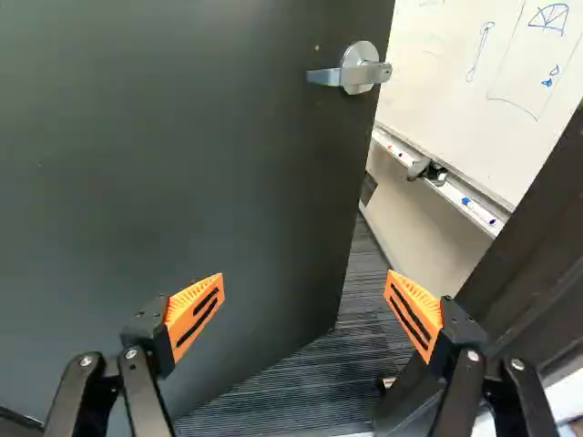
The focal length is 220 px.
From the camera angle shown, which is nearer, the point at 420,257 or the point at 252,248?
the point at 252,248

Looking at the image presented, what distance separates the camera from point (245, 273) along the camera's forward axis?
1.815 feet

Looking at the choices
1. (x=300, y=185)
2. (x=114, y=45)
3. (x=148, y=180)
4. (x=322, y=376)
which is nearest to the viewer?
(x=114, y=45)

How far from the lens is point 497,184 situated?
24.01 inches

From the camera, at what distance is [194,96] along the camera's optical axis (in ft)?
1.02

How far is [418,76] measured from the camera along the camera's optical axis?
0.89 metres

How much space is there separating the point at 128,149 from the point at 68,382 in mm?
320

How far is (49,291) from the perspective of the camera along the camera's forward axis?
0.36 meters

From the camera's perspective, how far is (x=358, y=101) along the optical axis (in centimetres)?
44.0

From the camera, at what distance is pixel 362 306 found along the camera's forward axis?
3.759 ft

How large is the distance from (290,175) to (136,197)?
0.27 meters

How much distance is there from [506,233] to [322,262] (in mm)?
475

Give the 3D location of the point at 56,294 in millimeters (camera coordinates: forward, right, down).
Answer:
(366, -423, 115)

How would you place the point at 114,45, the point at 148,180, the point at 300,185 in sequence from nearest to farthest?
the point at 114,45 < the point at 148,180 < the point at 300,185

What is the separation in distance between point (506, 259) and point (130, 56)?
0.52 meters

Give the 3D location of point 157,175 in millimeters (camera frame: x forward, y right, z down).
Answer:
(344, -226, -85)

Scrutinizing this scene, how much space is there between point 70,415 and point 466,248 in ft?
3.47

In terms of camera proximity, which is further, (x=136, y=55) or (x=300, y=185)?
(x=300, y=185)

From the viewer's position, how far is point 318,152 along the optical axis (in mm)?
459

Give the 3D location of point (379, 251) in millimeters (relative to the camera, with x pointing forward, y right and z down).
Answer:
(1454, 538, 155)

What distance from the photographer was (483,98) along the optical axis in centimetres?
61.9

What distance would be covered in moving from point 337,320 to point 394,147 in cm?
89.1

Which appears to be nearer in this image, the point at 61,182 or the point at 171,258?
the point at 61,182
